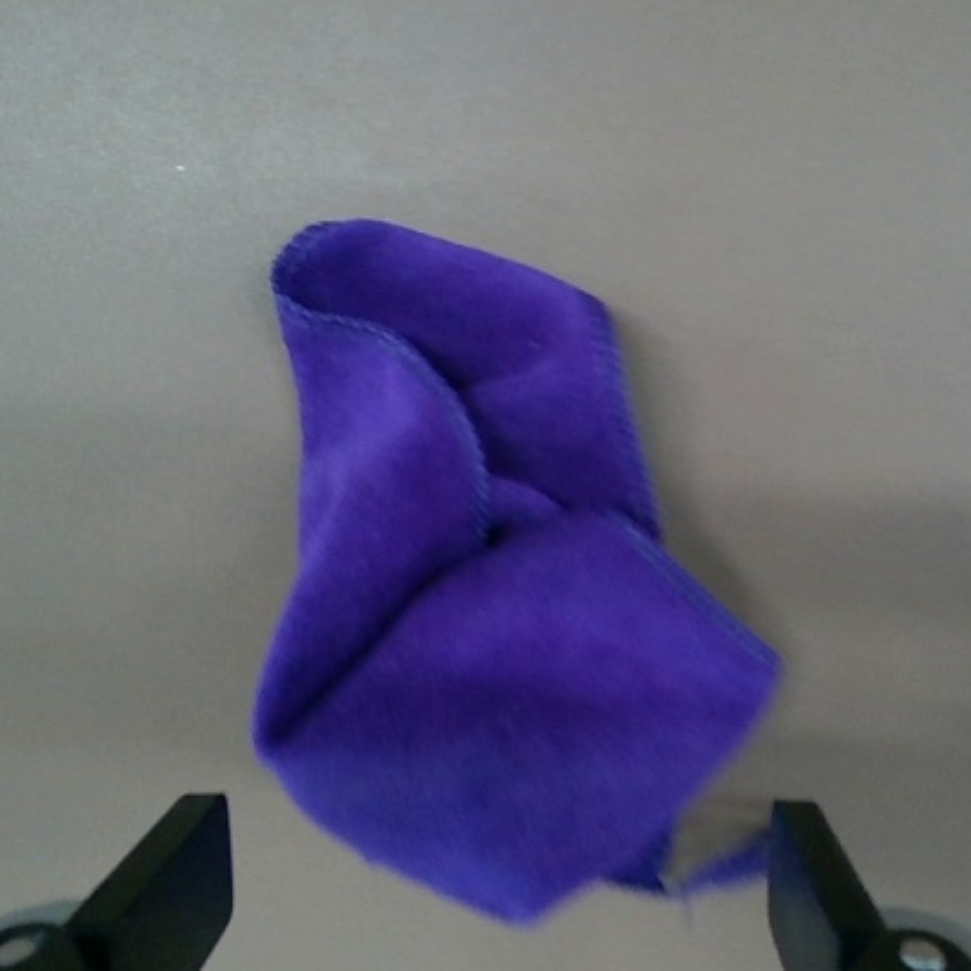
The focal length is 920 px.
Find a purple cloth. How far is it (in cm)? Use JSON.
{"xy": [504, 689], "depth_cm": 21.9}
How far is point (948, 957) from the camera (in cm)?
10.2
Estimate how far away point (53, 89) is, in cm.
24.6
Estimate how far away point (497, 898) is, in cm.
23.1
